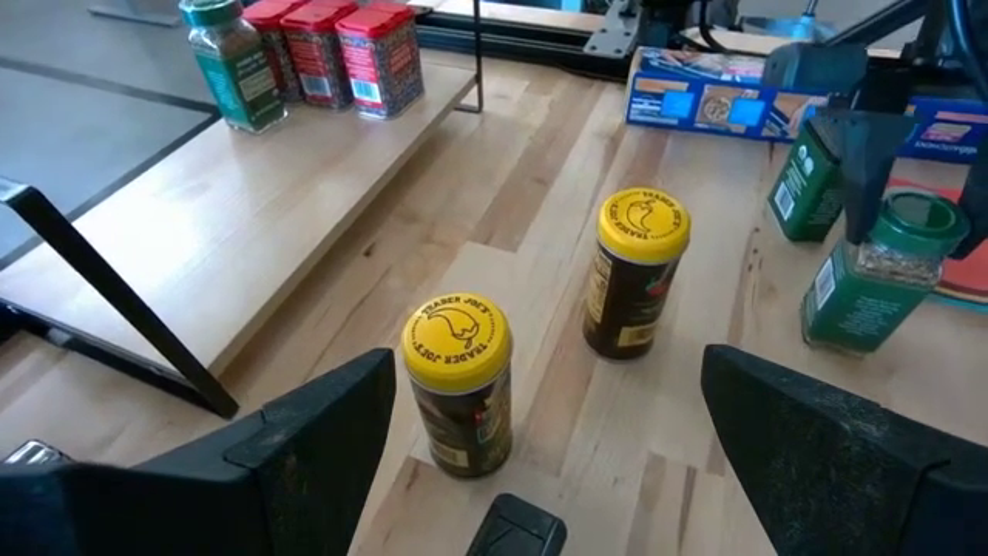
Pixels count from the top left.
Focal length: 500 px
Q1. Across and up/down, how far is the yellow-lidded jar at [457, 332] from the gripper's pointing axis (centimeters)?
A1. Left by 2.8 cm, then down by 3.9 cm

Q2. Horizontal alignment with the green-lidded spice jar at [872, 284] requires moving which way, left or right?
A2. Right

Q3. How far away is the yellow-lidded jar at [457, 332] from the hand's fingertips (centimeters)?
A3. 11.1 cm

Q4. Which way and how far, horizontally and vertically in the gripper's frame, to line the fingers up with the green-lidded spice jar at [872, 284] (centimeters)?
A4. Right by 20.6 cm, then down by 4.3 cm

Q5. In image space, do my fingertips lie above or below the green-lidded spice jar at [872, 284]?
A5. Below

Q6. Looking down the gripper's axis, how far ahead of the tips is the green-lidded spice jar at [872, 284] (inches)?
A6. 6.8 in

